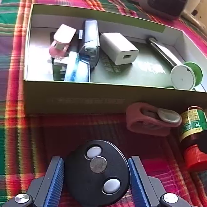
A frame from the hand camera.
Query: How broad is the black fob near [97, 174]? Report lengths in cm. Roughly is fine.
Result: ~4 centimetres
